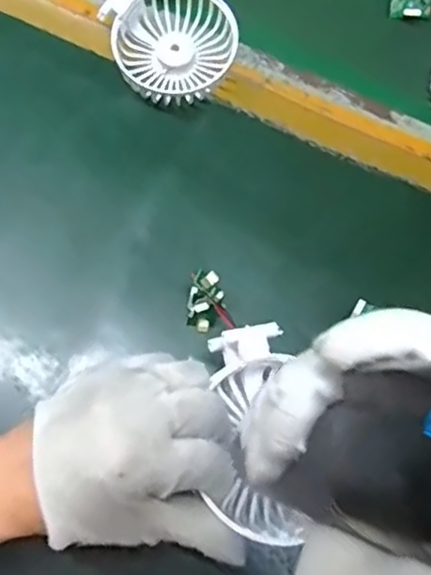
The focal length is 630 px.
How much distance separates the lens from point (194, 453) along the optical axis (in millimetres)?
296

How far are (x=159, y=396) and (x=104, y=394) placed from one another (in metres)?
0.026

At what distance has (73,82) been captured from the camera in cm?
44.9

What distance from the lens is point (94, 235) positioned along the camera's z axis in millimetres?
425

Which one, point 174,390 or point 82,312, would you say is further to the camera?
point 82,312

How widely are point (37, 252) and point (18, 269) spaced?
0.017 meters

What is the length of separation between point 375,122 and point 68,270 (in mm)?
248

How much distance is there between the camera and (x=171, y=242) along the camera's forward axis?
42.7cm

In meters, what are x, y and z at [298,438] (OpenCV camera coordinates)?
(0.023, 0.043, 0.189)

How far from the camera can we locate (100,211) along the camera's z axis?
1.405ft

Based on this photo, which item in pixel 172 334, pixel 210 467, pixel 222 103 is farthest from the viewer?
pixel 222 103

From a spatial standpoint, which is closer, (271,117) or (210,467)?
(210,467)

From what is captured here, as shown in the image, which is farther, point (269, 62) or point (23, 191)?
point (269, 62)

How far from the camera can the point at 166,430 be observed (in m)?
0.292

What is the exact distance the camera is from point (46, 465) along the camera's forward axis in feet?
0.962

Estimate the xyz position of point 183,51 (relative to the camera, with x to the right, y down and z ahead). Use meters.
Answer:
(-0.024, -0.175, 0.447)

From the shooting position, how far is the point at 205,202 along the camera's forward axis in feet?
1.430

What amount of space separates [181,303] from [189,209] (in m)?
0.067

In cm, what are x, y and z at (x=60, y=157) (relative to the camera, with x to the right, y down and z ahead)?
(-11.1, -9.3, 43.4)

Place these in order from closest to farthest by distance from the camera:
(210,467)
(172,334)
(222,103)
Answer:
(210,467) → (172,334) → (222,103)

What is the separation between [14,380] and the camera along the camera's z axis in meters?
0.395

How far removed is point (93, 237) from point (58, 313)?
0.186 ft

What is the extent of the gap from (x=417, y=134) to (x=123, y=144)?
216 millimetres
